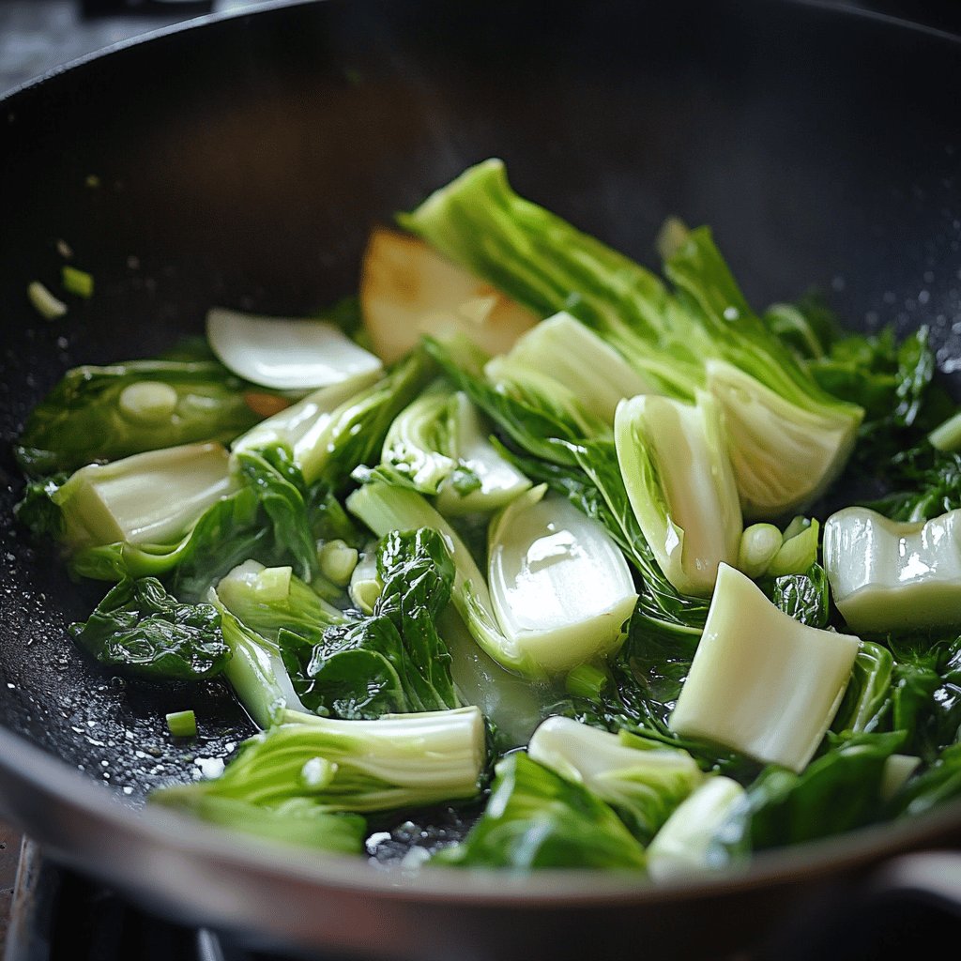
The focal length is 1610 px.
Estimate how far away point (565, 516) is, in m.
0.400
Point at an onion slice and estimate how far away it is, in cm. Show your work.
Pixel: (285, 351)
Opposite edges: (206, 335), (379, 368)
Size in pixels = √((379 - 206)² + (368 - 335)²) = 176 px
Actual size ≈ 4.9 cm
Distance from the camera = focal length × actual size / size in pixels = 1610 × 4.9 / 176 = 44.8 cm
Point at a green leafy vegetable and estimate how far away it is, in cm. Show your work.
Pixel: (656, 328)
Opposite edges: (445, 187), (845, 459)
Size in pixels = √((845 - 445)² + (459 - 187)²) = 484 px
Actual size ≈ 13.3 cm
Distance from the camera = focal length × actual size / size in pixels = 1610 × 13.3 / 484 = 44.2 cm
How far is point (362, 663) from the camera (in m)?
0.362
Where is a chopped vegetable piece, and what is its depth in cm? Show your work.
Pixel: (350, 762)
Opposite edges: (151, 797), (482, 748)
Size in pixels = √((482 - 151)² + (797 - 748)²) = 335 px
Actual size ≈ 7.2 cm
Distance from the camera = focal length × actual size / size in pixels = 1610 × 7.2 / 335 = 34.6 cm
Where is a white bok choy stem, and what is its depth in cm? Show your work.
Pixel: (407, 749)
Opposite edges: (281, 720), (484, 758)
Size in pixels = √((484 - 281)² + (758 - 720)²) = 207 px
Actual size ≈ 4.4 cm
Distance from the camera = focal length × actual size / size in pixels = 1610 × 4.4 / 207 = 34.2 cm
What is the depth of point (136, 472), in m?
0.408
